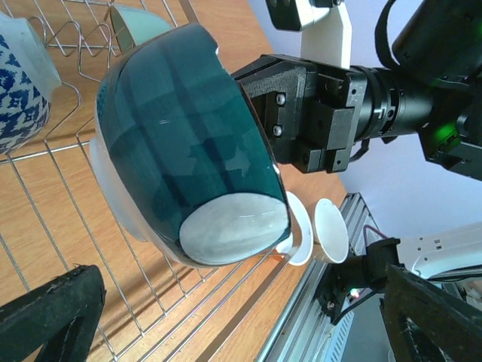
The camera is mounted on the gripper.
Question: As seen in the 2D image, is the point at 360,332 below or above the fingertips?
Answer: below

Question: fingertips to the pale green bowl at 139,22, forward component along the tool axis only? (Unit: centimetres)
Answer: 22.9

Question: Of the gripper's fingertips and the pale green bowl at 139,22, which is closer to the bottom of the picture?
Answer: the gripper's fingertips

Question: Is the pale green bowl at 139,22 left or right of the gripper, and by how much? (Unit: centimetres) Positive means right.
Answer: -9.5

